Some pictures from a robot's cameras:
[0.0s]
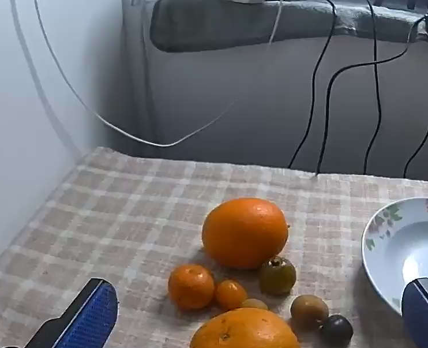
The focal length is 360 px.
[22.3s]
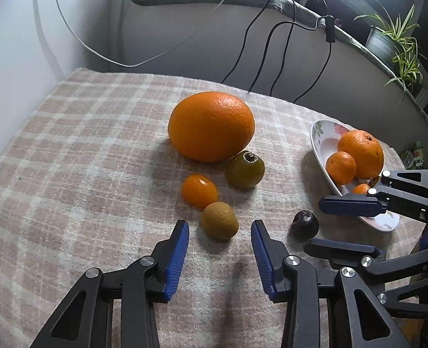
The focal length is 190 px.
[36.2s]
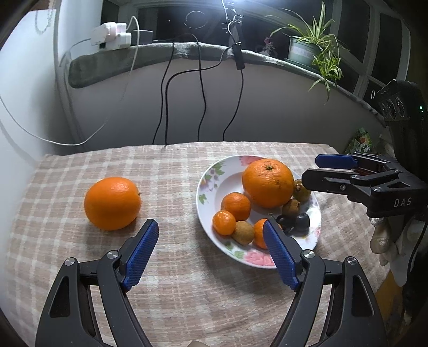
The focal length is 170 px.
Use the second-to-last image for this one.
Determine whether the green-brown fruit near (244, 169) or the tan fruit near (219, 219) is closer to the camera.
the tan fruit
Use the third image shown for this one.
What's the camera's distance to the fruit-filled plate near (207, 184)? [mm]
around 213mm
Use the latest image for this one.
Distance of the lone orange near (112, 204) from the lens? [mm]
around 150mm
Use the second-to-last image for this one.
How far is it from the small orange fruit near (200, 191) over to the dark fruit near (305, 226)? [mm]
around 89mm
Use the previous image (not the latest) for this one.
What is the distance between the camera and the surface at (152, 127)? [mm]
around 186mm
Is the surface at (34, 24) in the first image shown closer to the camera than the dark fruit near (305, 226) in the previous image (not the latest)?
no
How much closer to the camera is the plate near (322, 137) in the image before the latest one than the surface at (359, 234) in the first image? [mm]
120mm
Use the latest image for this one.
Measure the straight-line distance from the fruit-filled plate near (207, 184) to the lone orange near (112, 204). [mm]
around 119mm
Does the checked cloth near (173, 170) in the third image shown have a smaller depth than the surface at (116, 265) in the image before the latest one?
no
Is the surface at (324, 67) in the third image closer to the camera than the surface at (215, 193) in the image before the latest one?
no
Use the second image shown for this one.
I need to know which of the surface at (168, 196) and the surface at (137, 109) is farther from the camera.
the surface at (137, 109)
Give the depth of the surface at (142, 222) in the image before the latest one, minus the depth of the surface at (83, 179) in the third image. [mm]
-94mm
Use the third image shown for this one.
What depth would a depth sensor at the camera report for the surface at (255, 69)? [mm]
around 342mm
